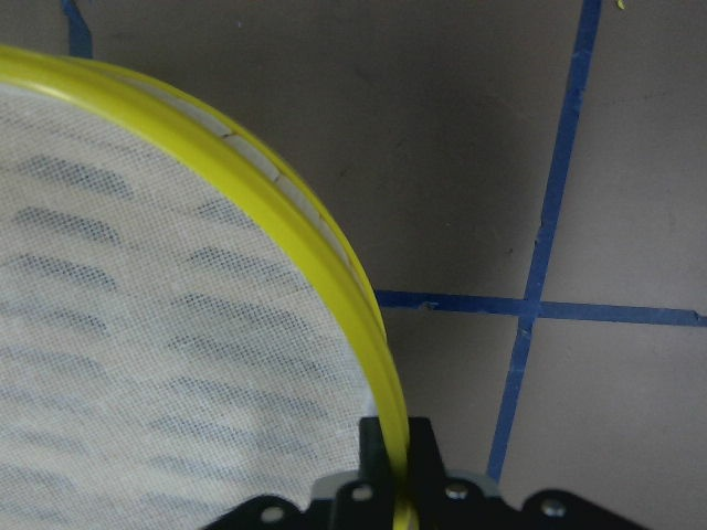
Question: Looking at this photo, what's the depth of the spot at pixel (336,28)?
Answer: 0.24 meters

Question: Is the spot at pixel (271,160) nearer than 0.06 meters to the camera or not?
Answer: No

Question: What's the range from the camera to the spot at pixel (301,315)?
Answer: 0.15 meters

